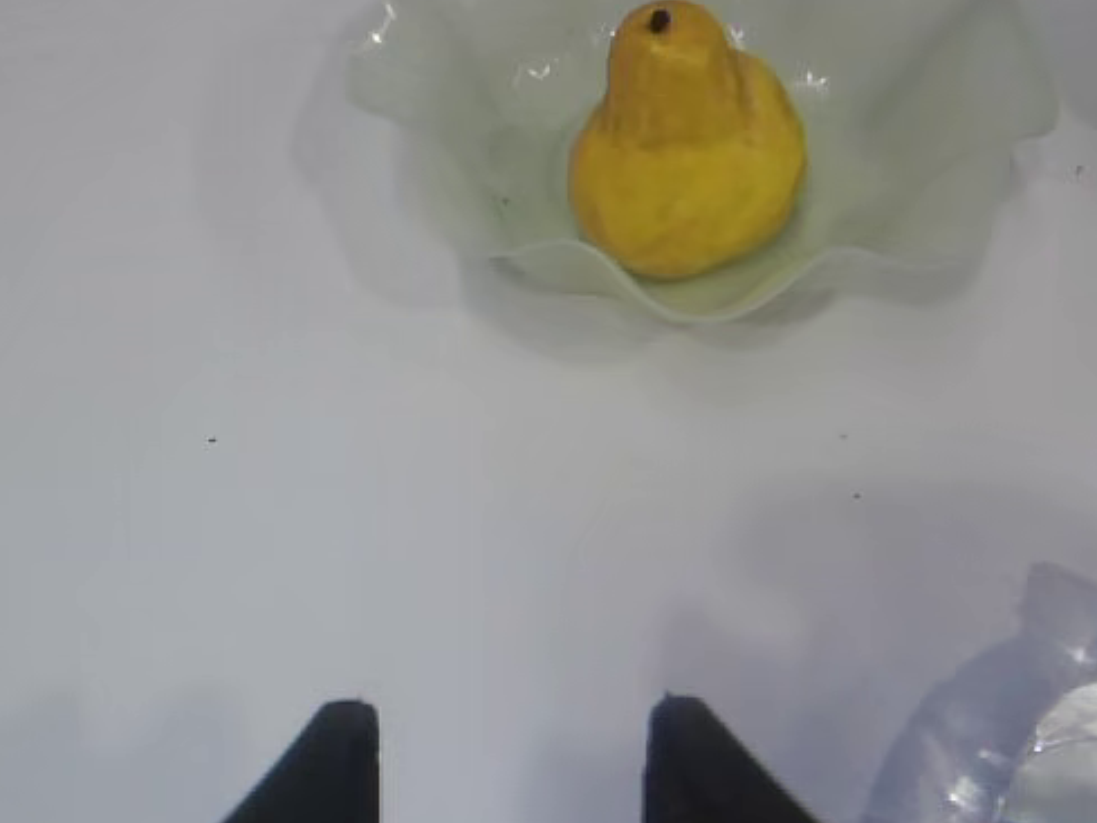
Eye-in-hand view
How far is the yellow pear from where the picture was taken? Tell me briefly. 328 millimetres from the camera.
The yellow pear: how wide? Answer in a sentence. It measures about 66 millimetres.
